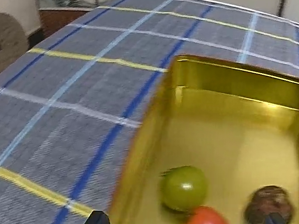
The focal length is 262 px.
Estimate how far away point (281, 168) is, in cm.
24.9
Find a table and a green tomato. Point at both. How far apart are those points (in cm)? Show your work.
Table: pixel (48, 130), depth ≈ 26.2 cm
Green tomato: pixel (185, 188), depth ≈ 19.0 cm
Gap in the image plane ≈ 15.9 cm
Depth gap = 26.2 - 19.0 = 7.2 cm
Total distance = √(gap in the image plane² + depth gap²) = √(15.9² + 7.2²) = 17.5 cm
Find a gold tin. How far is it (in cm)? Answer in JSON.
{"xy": [229, 90], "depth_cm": 30.9}
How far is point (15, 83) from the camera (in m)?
0.32
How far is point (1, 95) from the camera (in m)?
0.30
